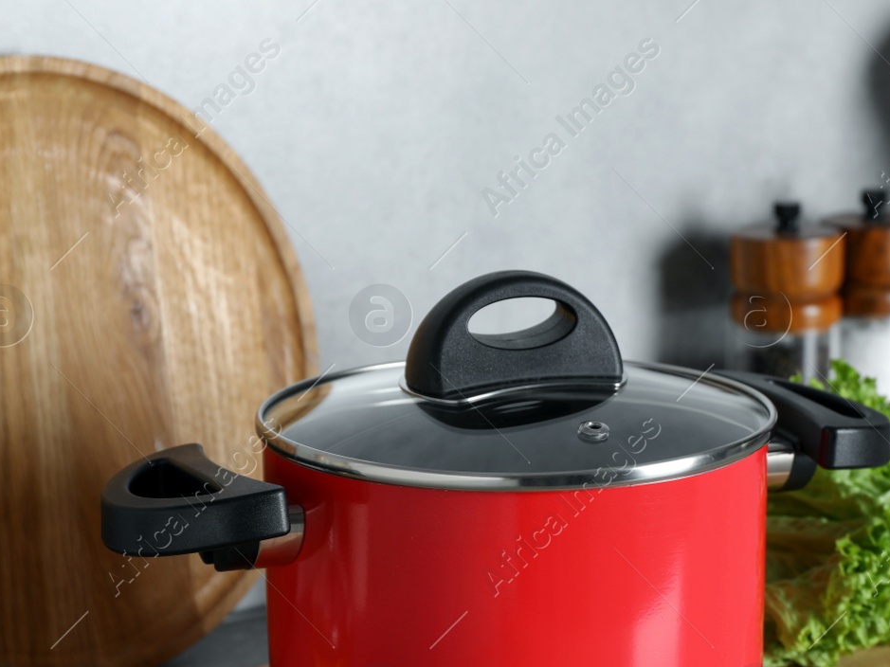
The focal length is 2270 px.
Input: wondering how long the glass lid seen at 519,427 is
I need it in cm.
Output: Probably 18 cm.
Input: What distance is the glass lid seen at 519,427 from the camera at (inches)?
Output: Looks like 32 in.
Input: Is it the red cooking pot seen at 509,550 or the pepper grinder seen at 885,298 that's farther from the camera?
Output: The pepper grinder is further.
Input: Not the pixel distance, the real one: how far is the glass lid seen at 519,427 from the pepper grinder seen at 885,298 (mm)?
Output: approx 411 mm
